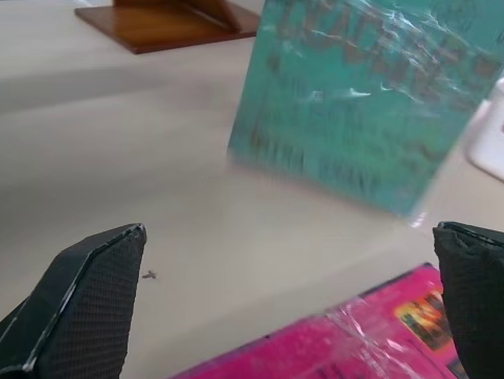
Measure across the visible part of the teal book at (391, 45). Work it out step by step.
Physical span: about 15.2 cm
Endpoints: (266, 0), (494, 83)
Apparent span = sqrt((494 - 266)^2 + (83 - 0)^2) = 243 px
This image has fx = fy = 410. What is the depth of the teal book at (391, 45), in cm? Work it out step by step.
Depth = focal length * physical span / apparent span = 410 * 15.2 / 243 = 25.6 cm
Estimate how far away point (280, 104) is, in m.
0.29
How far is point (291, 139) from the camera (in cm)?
30.2
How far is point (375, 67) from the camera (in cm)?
26.6
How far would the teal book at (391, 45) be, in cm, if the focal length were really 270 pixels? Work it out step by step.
Depth = focal length * physical span / apparent span = 270 * 15.2 / 243 = 16.9 cm
